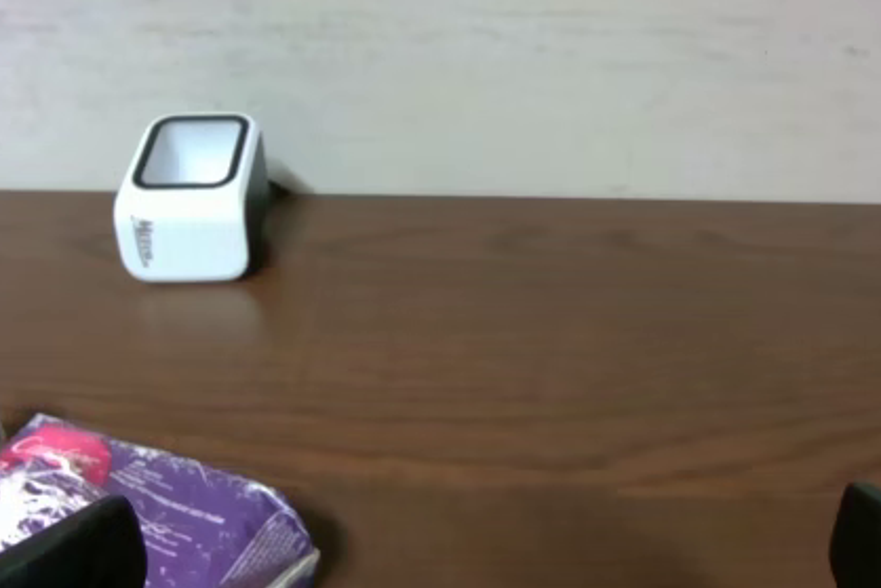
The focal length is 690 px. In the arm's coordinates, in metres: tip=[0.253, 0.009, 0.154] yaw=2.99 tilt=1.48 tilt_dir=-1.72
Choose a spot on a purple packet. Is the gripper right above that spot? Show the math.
Purple packet: pixel (232, 555)
Where the gripper would land: below the image
Error right in the image ≈ -0.081 m
Error up in the image ≈ 0.086 m
Image right, in the arm's axes = (cos(yaw), sin(yaw)) = (cos(2.99), sin(2.99)) = (-0.989, 0.151)
Image up, in the arm's axes = (-sin(yaw), cos(yaw)) = (-0.151, -0.989)
Move = error right * image right + error up * image up = -0.081 * (-0.989, 0.151) + 0.086 * (-0.151, -0.989) = (0.067, -0.097) m
New position = tip + move = (0.253, 0.009) + (0.067, -0.097) = (0.320, -0.088) m
Distance to move = sqrt(0.067^2 + (-0.097)^2) = 0.118 m
Lined up (within 0.02 m)? 0.118 >= 0.02, so no
